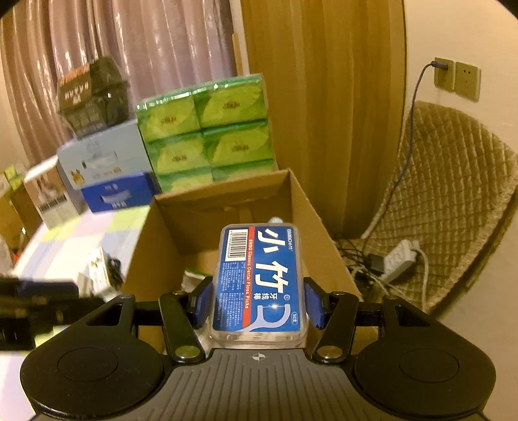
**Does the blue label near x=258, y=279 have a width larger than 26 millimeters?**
yep

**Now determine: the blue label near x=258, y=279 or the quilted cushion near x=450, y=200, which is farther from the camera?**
the quilted cushion

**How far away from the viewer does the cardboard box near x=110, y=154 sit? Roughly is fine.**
47 centimeters

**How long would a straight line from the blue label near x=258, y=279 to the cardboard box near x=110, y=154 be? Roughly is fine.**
53 centimeters

